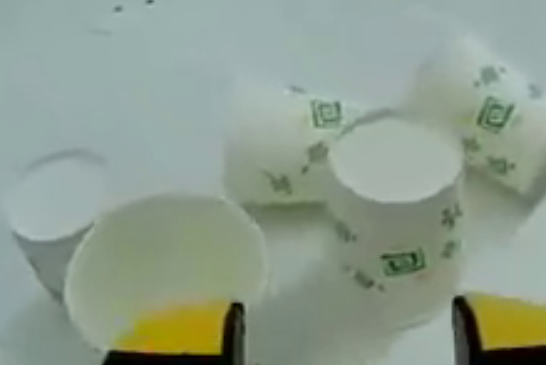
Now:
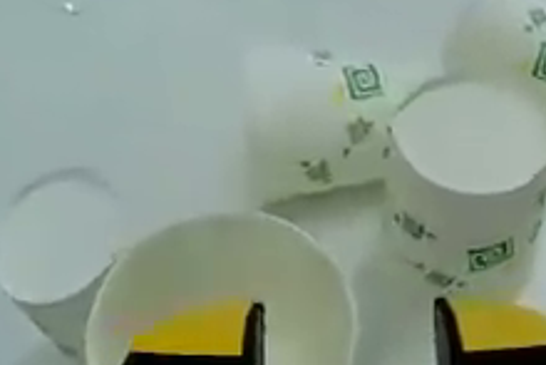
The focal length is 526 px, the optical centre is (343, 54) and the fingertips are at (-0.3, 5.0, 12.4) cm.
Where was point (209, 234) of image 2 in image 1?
[176, 209]
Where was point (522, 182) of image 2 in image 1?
[420, 198]
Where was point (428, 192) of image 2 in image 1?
[351, 202]
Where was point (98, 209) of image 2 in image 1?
[94, 179]
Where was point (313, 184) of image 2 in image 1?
[277, 195]
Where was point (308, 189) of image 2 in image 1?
[275, 199]
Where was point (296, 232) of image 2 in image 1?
[245, 217]
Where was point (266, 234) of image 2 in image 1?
[222, 214]
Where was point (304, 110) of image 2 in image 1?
[274, 131]
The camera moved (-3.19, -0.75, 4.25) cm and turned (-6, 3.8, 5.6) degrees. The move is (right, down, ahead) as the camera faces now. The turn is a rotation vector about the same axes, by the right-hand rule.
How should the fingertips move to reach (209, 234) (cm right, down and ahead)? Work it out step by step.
In image 1: (176, 209)
Lens distortion: large, but it has little effect on this depth
With the camera's turn undone = (176, 209) rotated by (6, -3.8, -5.6) degrees = (155, 171)
Disparity in y = 171 - 234 = -63 px
Pixels from centre = 171 - 54 = 117 px
Depth = (focal length · move down - pixels from centre · move ahead) / disparity = (526 · (-0.75) - 117 · 4.25) / (-63) = (-394.5 - 497.25) / (-63) = -891.75 / (-63) = 14.2 cm
Right of the camera ≈ -3.8 cm
Down from the camera ≈ 5.2 cm
From the fingertips = (right, down, depth) - fingertips = (-3.8, 5.2, 14.2) - (-0.3, 5.0, 12.4) = (-3.5, 0.2, 1.8) cm
Would the fingertips close on that exact spot? no
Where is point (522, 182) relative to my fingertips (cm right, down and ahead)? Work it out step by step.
In image 1: (420, 198)
Lens distortion: large, but it has little effect on this depth
With the camera's turn undone = (420, 198) rotated by (6, -3.8, -5.6) degrees = (394, 133)
Disparity in x = 394 - 522 = -128 px
Pixels from centre = 394 - 343 = 51 px
Depth = (focal length · move right - pixels from centre · move ahead) / disparity = (526 · (-3.19) - 51 · 4.25) / (-128) = (-1677.94 - 216.75) / (-128) = -1894.69 / (-128) = 14.8 cm
Right of the camera ≈ 5.4 cm
Down from the camera ≈ 3.9 cm
From the fingertips = (right, down, depth) - fingertips = (5.4, 3.9, 14.8) - (-0.3, 5.0, 12.4) = (5.7, -1.1, 2.4) cm
Would the fingertips close on that exact spot? no
